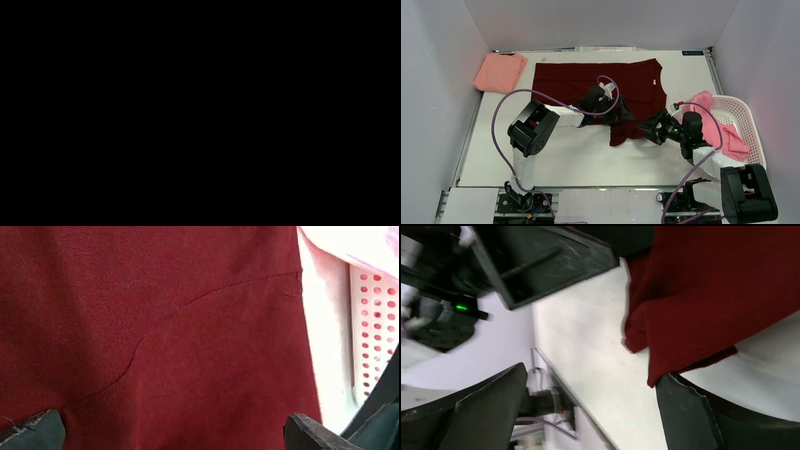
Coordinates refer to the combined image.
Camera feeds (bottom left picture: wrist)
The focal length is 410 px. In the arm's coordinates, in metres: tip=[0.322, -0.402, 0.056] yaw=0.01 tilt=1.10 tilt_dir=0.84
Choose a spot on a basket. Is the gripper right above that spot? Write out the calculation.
Basket: at (377, 308)
Where the gripper would land: (125, 411)
Gap right in the image: about 0.275 m
Gap up in the image: about 0.039 m
Image right, in the arm's axes = (cos(yaw), sin(yaw)) = (cos(0.01), sin(0.01)) = (1.000, 0.010)
Image up, in the arm's axes = (-sin(yaw), cos(yaw)) = (-0.010, 1.000)
Move = gap right * image right + gap up * image up = 0.275 * (1.000, 0.010) + 0.039 * (-0.010, 1.000) = (0.275, 0.042) m
Target = tip + move = (0.322, -0.402) + (0.275, 0.042) = (0.597, -0.360) m
Length of the move = sqrt(0.275^2 + 0.042^2) = 0.278 m
Lined up (within 0.02 m)? 0.278 >= 0.02, so no
